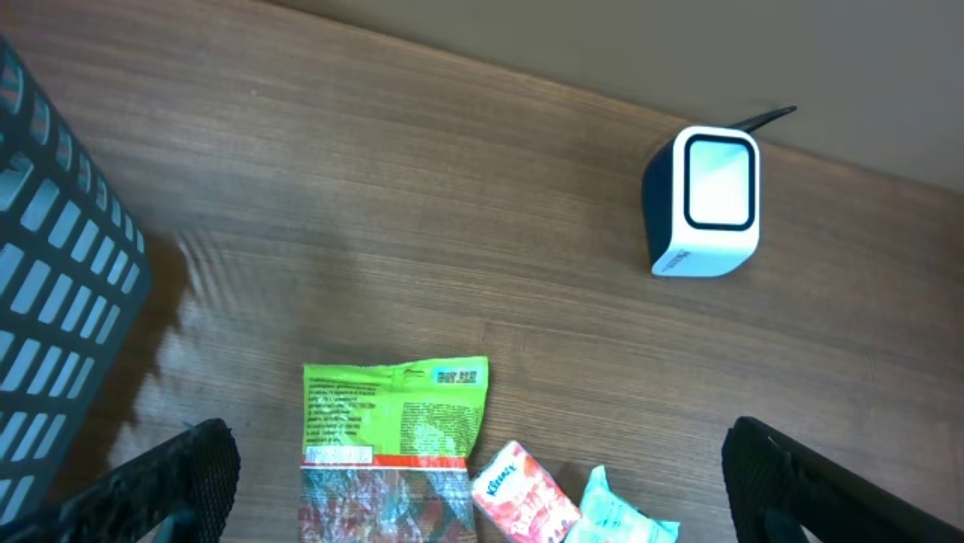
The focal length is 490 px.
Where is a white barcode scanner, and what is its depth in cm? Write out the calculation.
Position in the image: (701, 178)
Opposite edges: (647, 168), (759, 200)
Apparent size = √((759 − 647)² + (200 − 168)²) = 116 px
Actual size ≈ 10.3 cm
Depth = focal length × actual size ÷ apparent size = 490 × 10.3 ÷ 116 = 43.5 cm
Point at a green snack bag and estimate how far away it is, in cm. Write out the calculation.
Position in the image: (393, 415)
Opposite edges: (303, 447), (470, 450)
Apparent size = √((470 − 303)² + (450 − 447)²) = 167 px
Actual size ≈ 12.1 cm
Depth = focal length × actual size ÷ apparent size = 490 × 12.1 ÷ 167 = 35.5 cm
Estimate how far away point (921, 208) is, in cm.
57.9
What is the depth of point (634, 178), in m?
0.514
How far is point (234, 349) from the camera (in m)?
0.383
